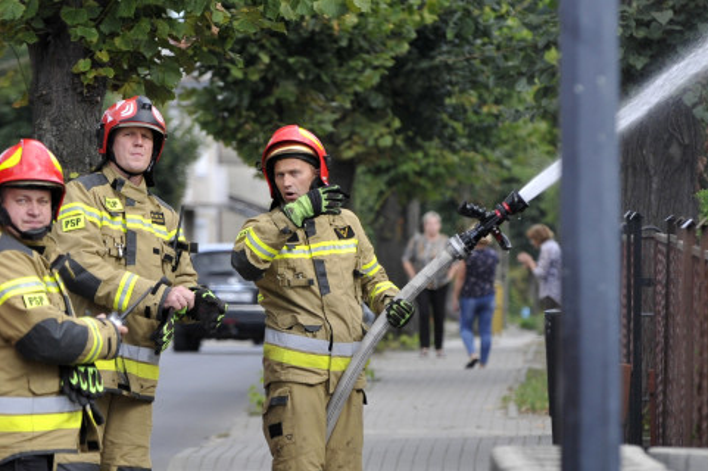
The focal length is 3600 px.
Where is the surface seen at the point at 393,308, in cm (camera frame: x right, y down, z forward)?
(16, 30, 1487)

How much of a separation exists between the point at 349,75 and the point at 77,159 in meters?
20.5

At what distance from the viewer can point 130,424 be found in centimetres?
1499

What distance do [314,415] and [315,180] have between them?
1.09m

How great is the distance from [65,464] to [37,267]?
2651 millimetres

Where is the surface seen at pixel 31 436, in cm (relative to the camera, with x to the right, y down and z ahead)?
(-104, 65, 1158)

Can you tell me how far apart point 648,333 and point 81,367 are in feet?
13.4

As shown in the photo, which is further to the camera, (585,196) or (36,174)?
(36,174)

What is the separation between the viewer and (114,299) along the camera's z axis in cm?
1380

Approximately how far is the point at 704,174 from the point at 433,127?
25578 millimetres

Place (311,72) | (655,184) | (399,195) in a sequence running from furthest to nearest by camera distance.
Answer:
(399,195)
(311,72)
(655,184)

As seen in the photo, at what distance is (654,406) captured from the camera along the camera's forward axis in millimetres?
14415

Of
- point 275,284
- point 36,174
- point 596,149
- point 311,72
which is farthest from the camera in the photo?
point 311,72

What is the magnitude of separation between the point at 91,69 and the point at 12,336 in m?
6.66

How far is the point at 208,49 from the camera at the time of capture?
19.0m

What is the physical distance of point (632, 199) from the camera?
2378 cm

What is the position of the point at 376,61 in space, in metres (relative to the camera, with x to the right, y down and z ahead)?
(0.24, -1.87, 38.62)

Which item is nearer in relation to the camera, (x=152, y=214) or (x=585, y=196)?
(x=585, y=196)

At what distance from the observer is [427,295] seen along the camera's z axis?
50.4 metres

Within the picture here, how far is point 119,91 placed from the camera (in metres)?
18.8

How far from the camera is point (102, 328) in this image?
1181 cm

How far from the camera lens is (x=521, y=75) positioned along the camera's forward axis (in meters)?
26.2

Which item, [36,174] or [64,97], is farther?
[64,97]
